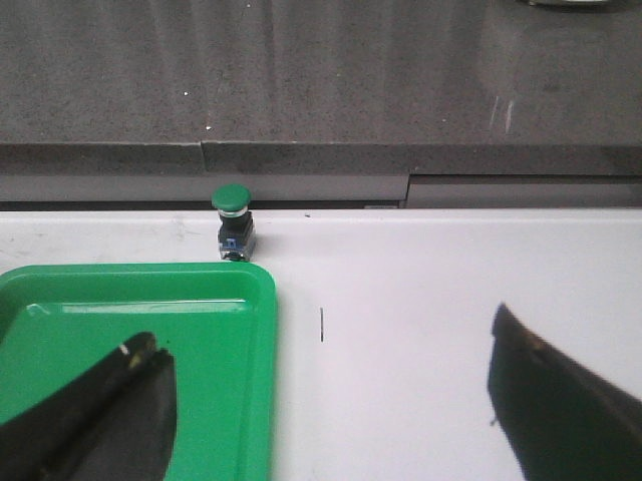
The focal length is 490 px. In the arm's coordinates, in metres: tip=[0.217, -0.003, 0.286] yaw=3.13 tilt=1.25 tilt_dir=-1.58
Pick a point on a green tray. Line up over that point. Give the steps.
Green tray: at (65, 315)
Going straight down, the gripper lands: below the picture
Error right in the picture ≈ -0.244 m
Error up in the picture ≈ 0.237 m
Picture right, in the arm's axes = (cos(yaw), sin(yaw)) = (cos(3.13), sin(3.13)) = (-1.000, 0.012)
Picture up, in the arm's axes = (-sin(yaw), cos(yaw)) = (-0.012, -1.000)
Move = error right · picture right + error up · picture up = -0.244 · (-1.000, 0.012) + 0.237 · (-0.012, -1.000) = (0.241, -0.240) m
Target = tip + move = (0.217, -0.003) + (0.241, -0.240) = (0.458, -0.243) m
Distance to move = √(0.241² + (-0.240)²) = 0.340 m
Lined up already (within 0.02 m)? 0.340 ≥ 0.02, so no
